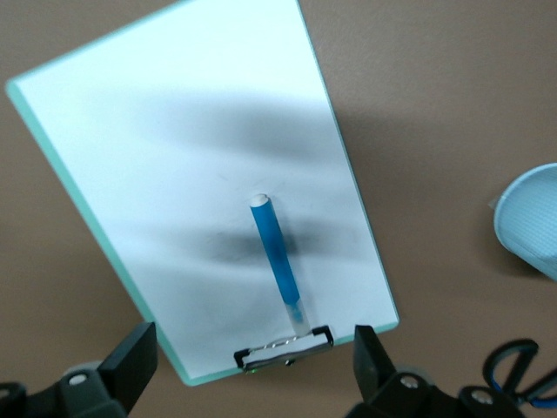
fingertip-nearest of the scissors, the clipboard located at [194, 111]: the clipboard
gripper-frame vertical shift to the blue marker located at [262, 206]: up 5 cm
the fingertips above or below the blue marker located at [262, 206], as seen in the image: below
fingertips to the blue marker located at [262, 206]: 12 cm
